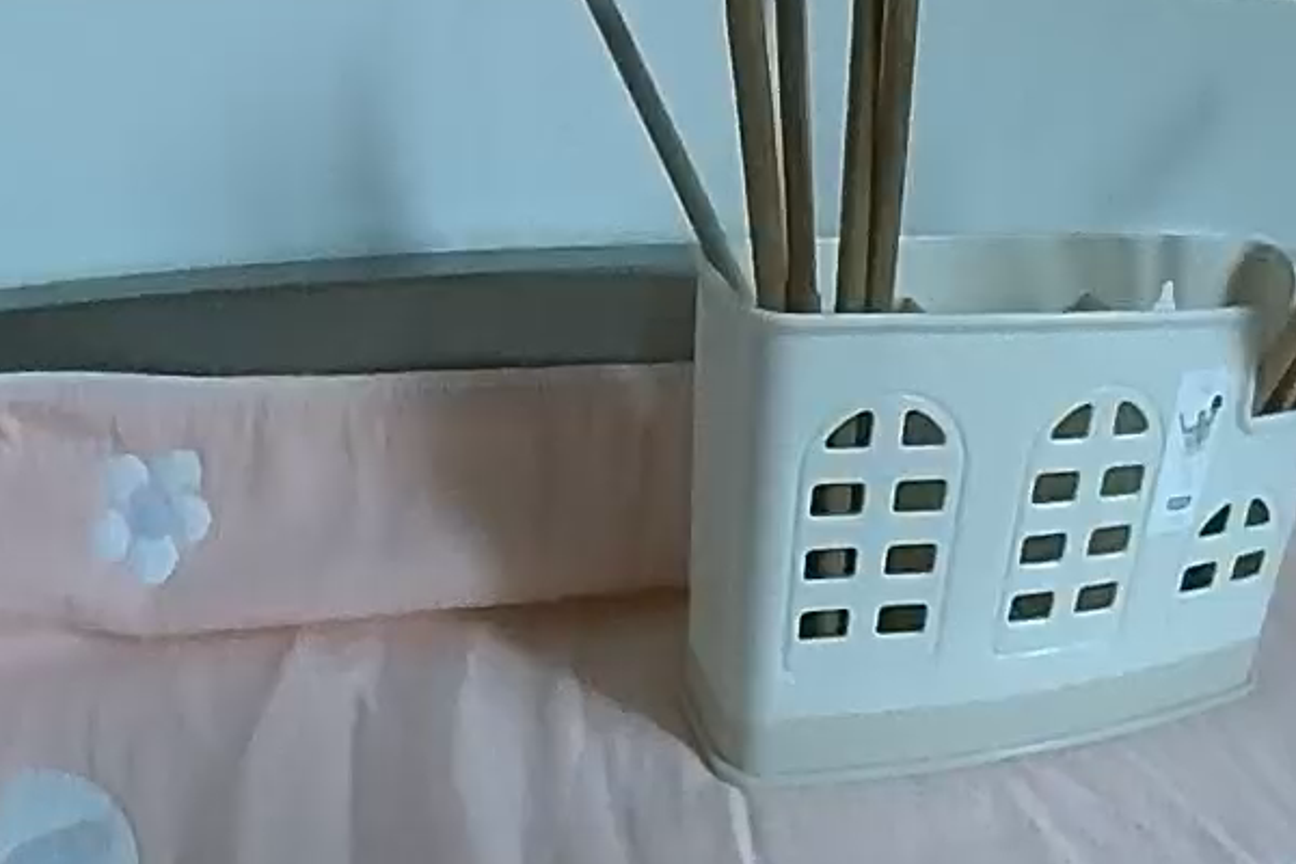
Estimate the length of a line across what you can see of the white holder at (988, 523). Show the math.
Real size ≈ 15.5 cm
Edges: (1002, 237), (1007, 752)
Size in pixels = sqrt((1007 - 1002)^2 + (752 - 237)^2) = 515 px
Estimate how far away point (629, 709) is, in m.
0.407
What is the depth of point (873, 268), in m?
0.310
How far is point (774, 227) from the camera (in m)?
0.297
